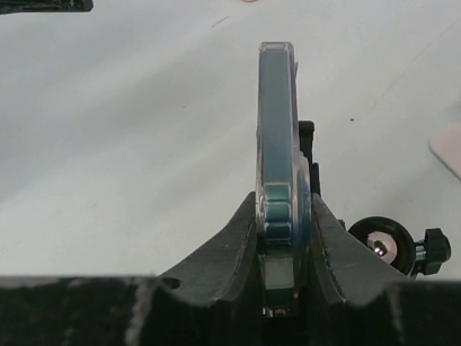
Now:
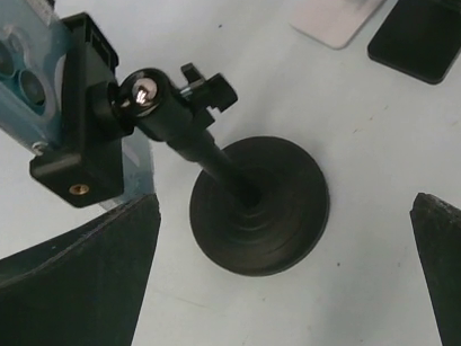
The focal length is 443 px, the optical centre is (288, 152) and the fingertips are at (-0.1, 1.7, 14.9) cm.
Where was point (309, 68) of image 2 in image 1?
[439, 200]
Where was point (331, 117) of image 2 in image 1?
[456, 269]
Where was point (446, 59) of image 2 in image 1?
out of view
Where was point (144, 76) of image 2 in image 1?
[385, 232]
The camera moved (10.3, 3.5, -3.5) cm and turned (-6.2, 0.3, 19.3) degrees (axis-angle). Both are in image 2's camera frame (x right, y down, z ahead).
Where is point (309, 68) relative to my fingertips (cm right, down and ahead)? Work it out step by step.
Match in image 1: (439, 200)
Lens distortion: small
Without the rotation = (439, 200) rotated by (6.2, -0.3, -19.3) degrees = (436, 101)
Disparity in x = 436 - 309 = 127 px
Pixels from centre = 436 - 288 = 148 px
Depth = (focal length × move right - pixels from centre × move ahead) / disparity = (443 × 10.3 - 148 × (-3.5)) / 127 = (4562.9 - (-518)) / 127 = 5080.9 / 127 = 40.0 cm
Right of the camera = (x - centre x) × depth / focal length = (309 - 288) × 40.0 / 443 = 1.9 cm
Down from the camera = (y - centre y) × depth / focal length = (68 - 152) × 40.0 / 443 = -7.6 cm
From the fingertips = (right, down, depth) - fingertips = (1.9, -7.6, 40.0) - (-0.1, 1.7, 14.9) = (2.0, -9.3, 25.1) cm
Between the fingers? no
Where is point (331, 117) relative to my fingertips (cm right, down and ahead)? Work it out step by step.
Match in image 1: (456, 269)
Lens distortion: small
Without the rotation = (456, 269) rotated by (6.2, -0.3, -19.3) degrees = (472, 160)
Disparity in x = 472 - 331 = 141 px
Pixels from centre = 472 - 288 = 184 px
Depth = (focal length × move right - pixels from centre × move ahead) / disparity = (443 × 10.3 - 184 × (-3.5)) / 141 = (4562.9 - (-644)) / 141 = 5206.9 / 141 = 36.9 cm
Right of the camera = (x - centre x) × depth / focal length = (331 - 288) × 36.9 / 443 = 3.6 cm
Down from the camera = (y - centre y) × depth / focal length = (117 - 152) × 36.9 / 443 = -2.9 cm
From the fingertips = (right, down, depth) - fingertips = (3.6, -2.9, 36.9) - (-0.1, 1.7, 14.9) = (3.7, -4.6, 22.0) cm
Between the fingers? no
